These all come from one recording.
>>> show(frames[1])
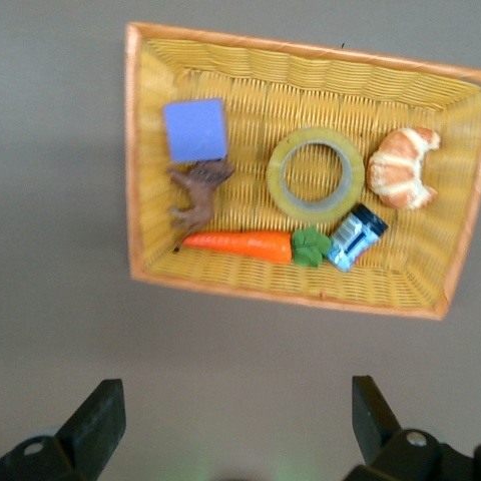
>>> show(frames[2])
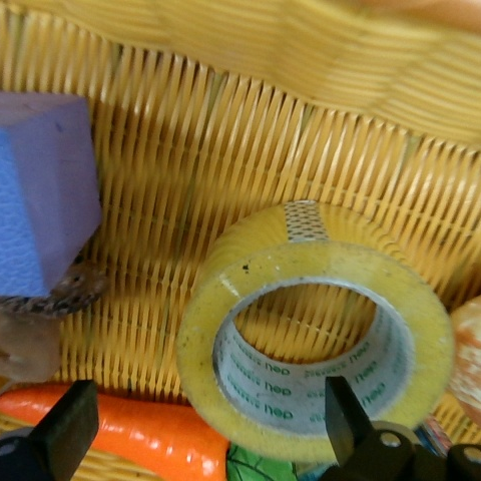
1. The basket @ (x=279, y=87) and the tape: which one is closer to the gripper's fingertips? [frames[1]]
tape
